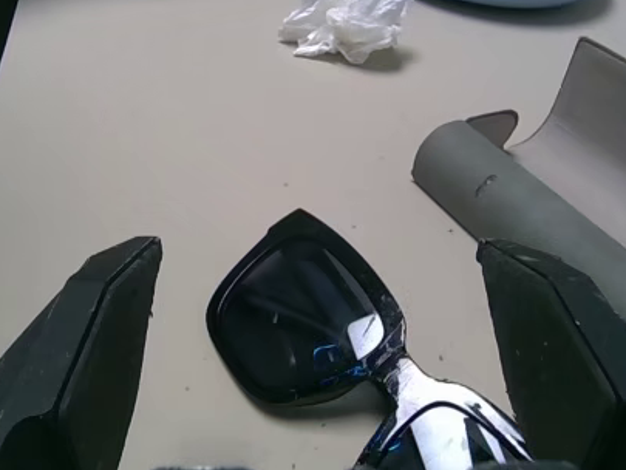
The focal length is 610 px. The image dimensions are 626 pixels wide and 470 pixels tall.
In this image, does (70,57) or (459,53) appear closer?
(70,57)

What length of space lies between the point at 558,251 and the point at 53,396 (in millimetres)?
177

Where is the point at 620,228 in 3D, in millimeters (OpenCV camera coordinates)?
(122, -3, 251)

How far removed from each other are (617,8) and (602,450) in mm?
434

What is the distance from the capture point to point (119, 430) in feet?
0.321

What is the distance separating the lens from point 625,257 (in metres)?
0.201

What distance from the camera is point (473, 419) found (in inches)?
6.12

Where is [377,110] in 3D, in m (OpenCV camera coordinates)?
(0.031, -0.060, 0.294)

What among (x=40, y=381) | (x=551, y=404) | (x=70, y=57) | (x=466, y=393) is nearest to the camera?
(x=40, y=381)

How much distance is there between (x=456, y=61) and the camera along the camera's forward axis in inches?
13.48

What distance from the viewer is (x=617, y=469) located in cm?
8.5

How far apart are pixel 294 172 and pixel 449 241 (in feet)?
0.219

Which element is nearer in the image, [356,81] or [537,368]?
[537,368]

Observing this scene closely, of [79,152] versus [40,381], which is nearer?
[40,381]

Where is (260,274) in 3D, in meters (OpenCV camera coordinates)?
(-0.016, 0.012, 0.192)

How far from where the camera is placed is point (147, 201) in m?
0.224

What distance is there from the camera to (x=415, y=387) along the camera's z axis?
0.535 ft

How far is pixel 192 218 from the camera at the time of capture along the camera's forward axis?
0.222m

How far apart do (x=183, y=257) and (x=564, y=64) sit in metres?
0.267

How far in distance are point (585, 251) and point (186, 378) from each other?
0.436 ft

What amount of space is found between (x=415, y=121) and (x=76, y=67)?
0.538 ft

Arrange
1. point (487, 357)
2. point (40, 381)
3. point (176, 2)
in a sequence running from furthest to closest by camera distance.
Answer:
1. point (176, 2)
2. point (487, 357)
3. point (40, 381)

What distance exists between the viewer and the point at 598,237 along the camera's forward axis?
8.13 inches
